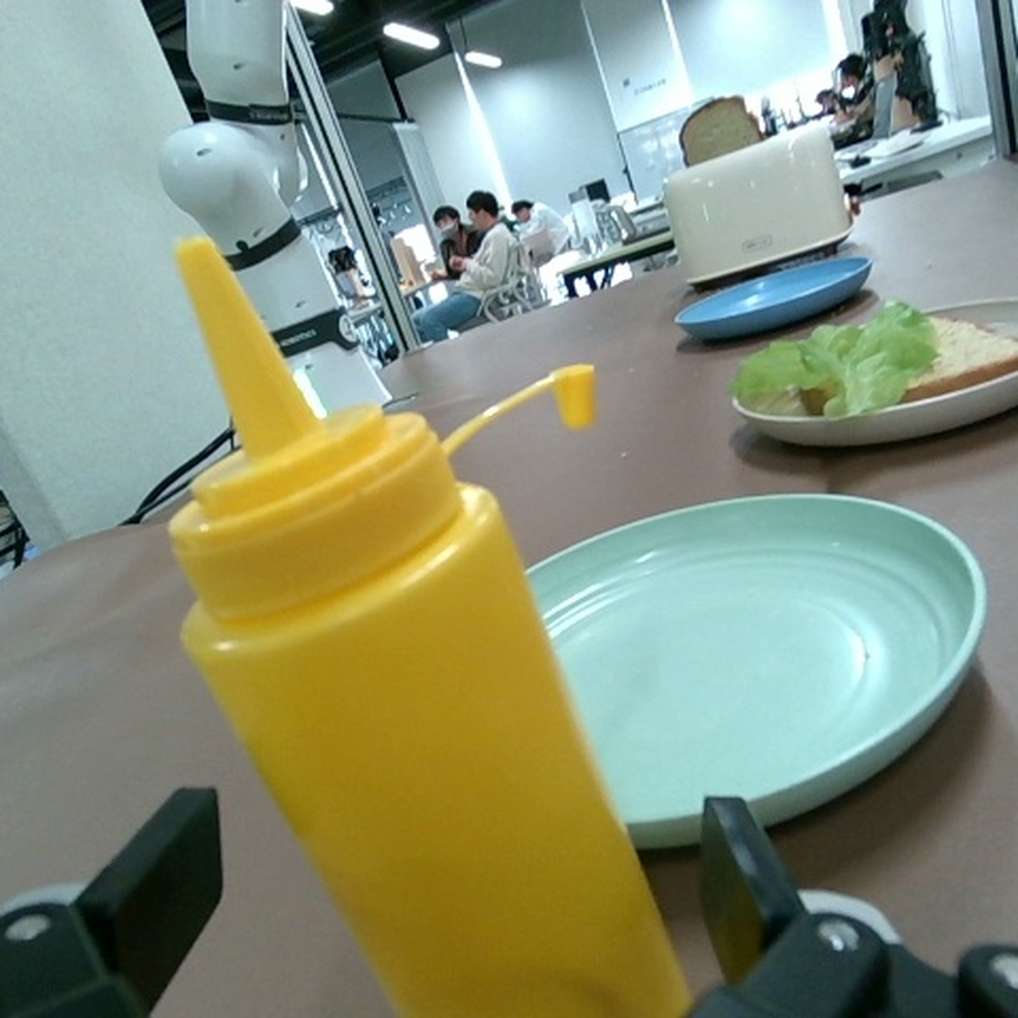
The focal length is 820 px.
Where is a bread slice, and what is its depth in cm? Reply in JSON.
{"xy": [976, 355], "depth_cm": 45.2}
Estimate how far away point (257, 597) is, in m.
0.096
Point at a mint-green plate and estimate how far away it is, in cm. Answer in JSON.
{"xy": [760, 647], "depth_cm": 29.4}
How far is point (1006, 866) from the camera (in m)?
0.187
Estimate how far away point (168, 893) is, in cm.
12.7
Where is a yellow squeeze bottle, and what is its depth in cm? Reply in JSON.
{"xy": [363, 635], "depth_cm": 9.5}
